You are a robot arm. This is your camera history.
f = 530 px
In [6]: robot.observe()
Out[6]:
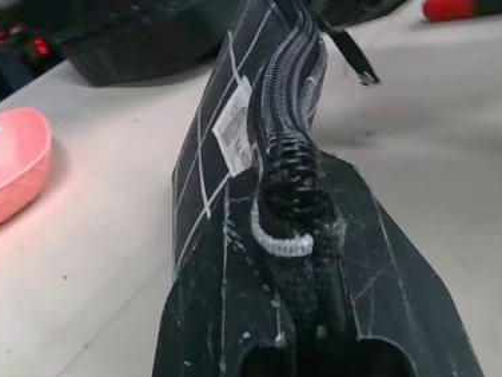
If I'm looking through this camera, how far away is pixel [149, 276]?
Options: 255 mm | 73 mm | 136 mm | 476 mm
255 mm

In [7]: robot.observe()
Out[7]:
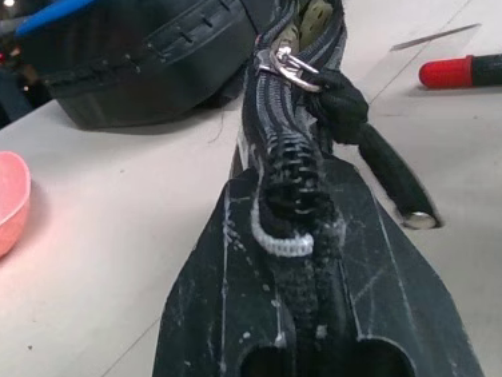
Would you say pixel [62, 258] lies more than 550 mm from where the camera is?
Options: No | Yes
No

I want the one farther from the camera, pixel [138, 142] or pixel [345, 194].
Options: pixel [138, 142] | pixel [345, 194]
pixel [138, 142]

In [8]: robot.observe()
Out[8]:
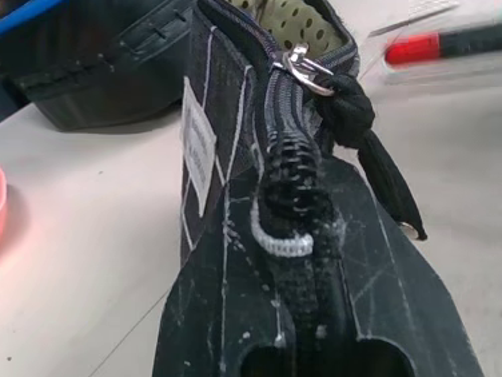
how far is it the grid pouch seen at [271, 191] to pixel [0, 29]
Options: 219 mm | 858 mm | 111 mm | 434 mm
434 mm

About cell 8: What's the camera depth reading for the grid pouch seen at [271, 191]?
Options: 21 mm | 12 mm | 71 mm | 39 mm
71 mm

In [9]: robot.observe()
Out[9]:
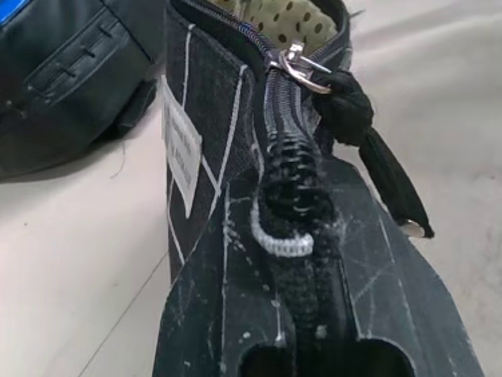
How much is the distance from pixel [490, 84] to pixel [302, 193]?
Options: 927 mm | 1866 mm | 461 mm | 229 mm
229 mm

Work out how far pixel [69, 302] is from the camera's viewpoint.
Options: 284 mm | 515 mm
284 mm

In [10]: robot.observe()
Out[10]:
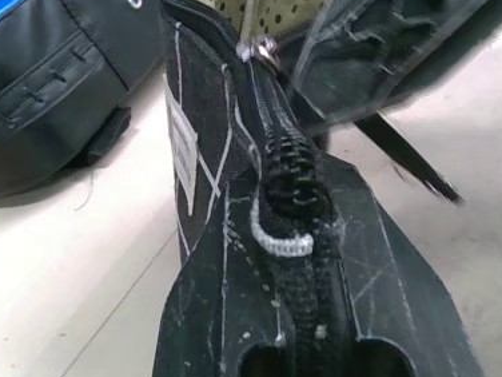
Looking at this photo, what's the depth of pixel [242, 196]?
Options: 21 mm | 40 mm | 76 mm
76 mm

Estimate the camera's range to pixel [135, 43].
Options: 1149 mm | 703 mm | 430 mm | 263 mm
430 mm

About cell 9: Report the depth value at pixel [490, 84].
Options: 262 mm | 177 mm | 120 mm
262 mm

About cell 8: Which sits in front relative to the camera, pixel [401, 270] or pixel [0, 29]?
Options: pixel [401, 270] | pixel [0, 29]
pixel [401, 270]

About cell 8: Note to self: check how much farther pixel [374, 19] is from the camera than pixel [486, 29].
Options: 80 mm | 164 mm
164 mm

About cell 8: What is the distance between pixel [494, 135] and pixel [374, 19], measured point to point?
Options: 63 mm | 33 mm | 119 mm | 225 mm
225 mm

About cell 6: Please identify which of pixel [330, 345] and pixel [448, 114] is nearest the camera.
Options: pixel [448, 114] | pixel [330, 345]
pixel [330, 345]

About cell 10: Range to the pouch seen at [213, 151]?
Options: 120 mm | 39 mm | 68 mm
120 mm

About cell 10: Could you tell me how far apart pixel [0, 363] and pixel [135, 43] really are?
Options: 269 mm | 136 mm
269 mm

